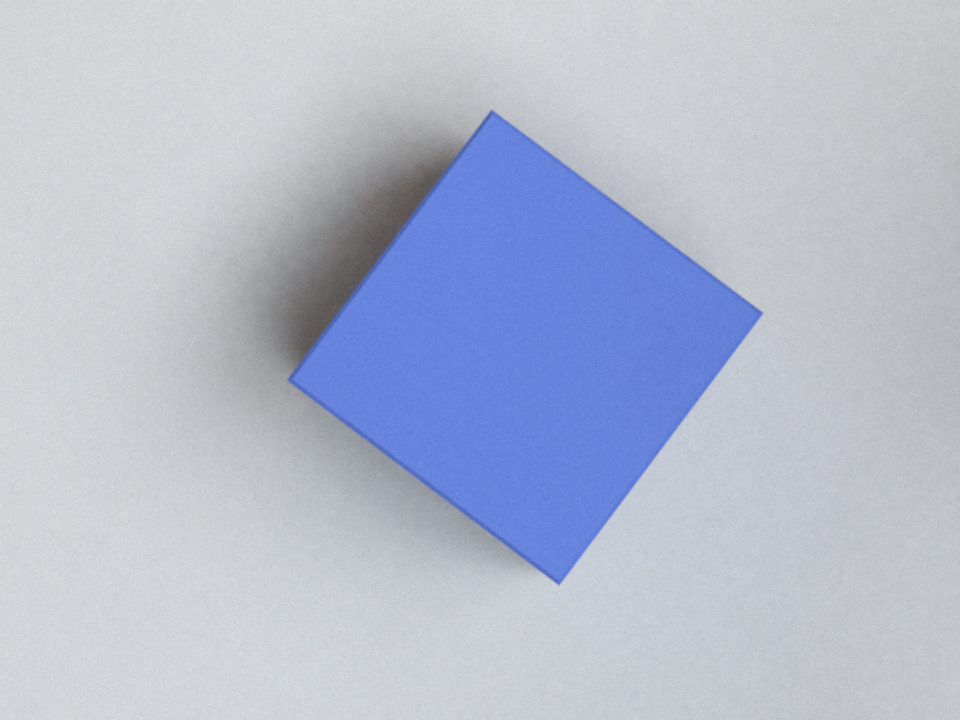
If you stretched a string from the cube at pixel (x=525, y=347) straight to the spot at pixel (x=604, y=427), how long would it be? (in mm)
~19 millimetres

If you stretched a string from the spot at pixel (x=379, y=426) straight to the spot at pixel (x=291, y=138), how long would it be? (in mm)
~82 millimetres

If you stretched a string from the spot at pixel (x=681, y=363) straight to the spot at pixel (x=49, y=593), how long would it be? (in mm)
~134 millimetres

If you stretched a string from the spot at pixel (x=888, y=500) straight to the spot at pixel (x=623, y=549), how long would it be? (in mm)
~51 millimetres

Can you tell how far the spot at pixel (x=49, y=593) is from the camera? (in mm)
~496 millimetres

